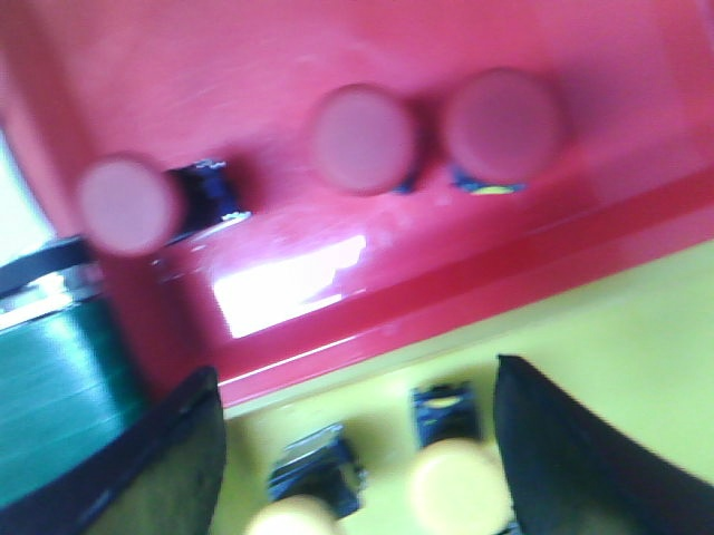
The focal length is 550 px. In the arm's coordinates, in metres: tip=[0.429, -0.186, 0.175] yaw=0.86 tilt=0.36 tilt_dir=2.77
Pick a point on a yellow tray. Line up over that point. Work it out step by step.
Yellow tray: pixel (625, 324)
Going straight down, the gripper lands at: (400, 319)
Gap right in the image ≈ 0.102 m
Gap up in the image ≈ -0.006 m
Image right, in the arm's axes = (cos(yaw), sin(yaw)) = (cos(0.86), sin(0.86)) = (0.652, 0.758)
Image up, in the arm's axes = (-sin(yaw), cos(yaw)) = (-0.758, 0.652)
Move = gap right × image right + gap up × image up = 0.102 × (0.652, 0.758) + (-0.006) × (-0.758, 0.652) = (0.071, 0.073) m
Target = tip + move = (0.429, -0.186) + (0.071, 0.073) = (0.500, -0.113) m
Distance to move = √(0.071² + 0.073²) = 0.102 m
Lined up before moving (within 0.02 m)? 0.102 ≥ 0.02, so no
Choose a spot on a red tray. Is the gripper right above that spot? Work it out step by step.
Red tray: pixel (222, 67)
Going straight down, the gripper lands at: (400, 319)
Gap right in the image ≈ -0.084 m
Gap up in the image ≈ 0.120 m
Image right, in the arm's axes = (cos(yaw), sin(yaw)) = (cos(0.86), sin(0.86)) = (0.652, 0.758)
Image up, in the arm's axes = (-sin(yaw), cos(yaw)) = (-0.758, 0.652)
Move = gap right × image right + gap up × image up = -0.084 × (0.652, 0.758) + 0.120 × (-0.758, 0.652) = (-0.146, 0.015) m
Target = tip + move = (0.429, -0.186) + (-0.146, 0.015) = (0.283, -0.171) m
Distance to move = √((-0.146)² + 0.015²) = 0.147 m
Lined up (within 0.02 m)? 0.147 ≥ 0.02, so no
